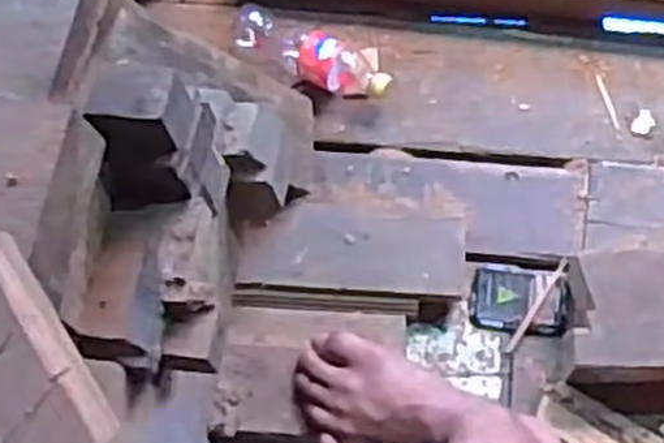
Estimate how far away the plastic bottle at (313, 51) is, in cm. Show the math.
Edges: (236, 30), (390, 86)
Real size ≈ 19.9 cm
Size in pixels = sqrt((390 - 236)^2 + (86 - 30)^2) = 164 px
Focal length ≈ 960 px
Distance from the camera = focal length * real size / size in pixels = 960 * 19.9 / 164 = 116.5 cm
